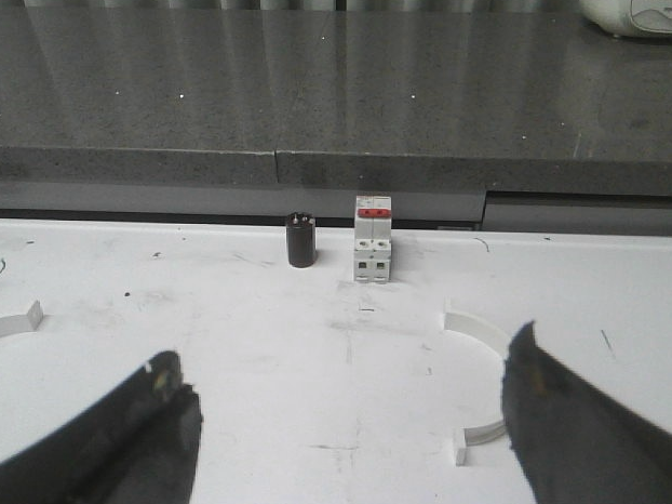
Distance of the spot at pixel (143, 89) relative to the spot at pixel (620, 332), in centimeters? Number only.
62.3
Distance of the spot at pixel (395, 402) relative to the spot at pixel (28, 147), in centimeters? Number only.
46.2
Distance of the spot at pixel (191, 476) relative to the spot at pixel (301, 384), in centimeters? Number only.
32.3
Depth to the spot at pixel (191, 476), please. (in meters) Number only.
0.115
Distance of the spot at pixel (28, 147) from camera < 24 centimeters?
No.
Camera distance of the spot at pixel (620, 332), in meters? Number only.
0.477
